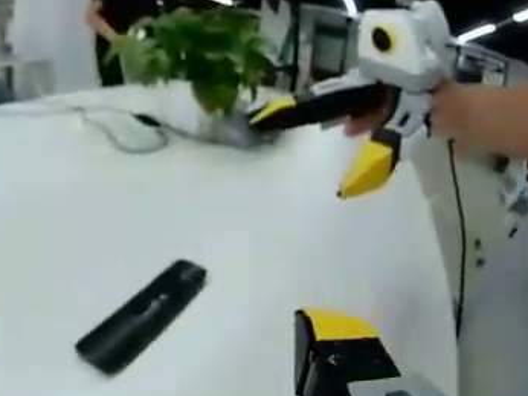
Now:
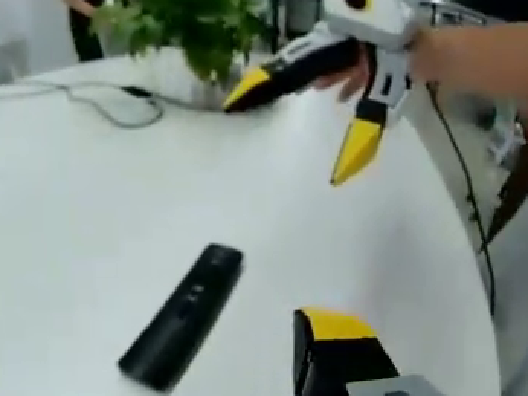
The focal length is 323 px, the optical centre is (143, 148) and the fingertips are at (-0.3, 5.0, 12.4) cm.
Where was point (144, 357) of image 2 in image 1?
[101, 344]
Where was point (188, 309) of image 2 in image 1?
[146, 311]
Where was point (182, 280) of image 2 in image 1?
[146, 287]
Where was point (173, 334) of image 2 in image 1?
[132, 329]
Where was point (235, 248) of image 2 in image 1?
[201, 266]
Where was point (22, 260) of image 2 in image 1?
[13, 258]
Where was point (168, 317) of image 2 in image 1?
[128, 315]
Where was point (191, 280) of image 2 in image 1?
[155, 288]
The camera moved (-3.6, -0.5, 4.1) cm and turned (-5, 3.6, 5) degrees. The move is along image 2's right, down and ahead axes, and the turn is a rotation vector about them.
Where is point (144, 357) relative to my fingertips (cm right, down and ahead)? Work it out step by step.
Match in image 1: (101, 344)
Lens distortion: too large to triangulate
Depth by eye ≈ 18.4 cm
Right of the camera ≈ 0.0 cm
Down from the camera ≈ 13.9 cm
Offset = (right, down, depth) - fingertips = (0.0, 13.9, 18.4) - (-0.3, 5.0, 12.4) = (0.3, 8.9, 6.0) cm
Would closing now pinch that exact spot? no
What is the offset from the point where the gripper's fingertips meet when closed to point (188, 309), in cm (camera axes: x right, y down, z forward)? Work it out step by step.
Match in image 1: (146, 311)
Lens distortion: noticeable, but triangulation still works here
Without the rotation = (146, 311) rotated by (5, -3.6, -5) degrees = (138, 277)
Disparity in x = 138 - 188 = -50 px
Pixels from centre = 138 - 143 = -5 px
Depth = (focal length × move right - pixels from centre × move ahead) / disparity = (323 × (-3.6) - (-5) × 4.1) / (-50) = (-1162.8 - (-20.5)) / (-50) = -1142.3 / (-50) = 22.8 cm
Right of the camera ≈ 3.5 cm
Down from the camera ≈ 12.5 cm
Offset = (right, down, depth) - fingertips = (3.5, 12.5, 22.8) - (-0.3, 5.0, 12.4) = (3.8, 7.5, 10.4) cm
Would closing now pinch that exact spot? no
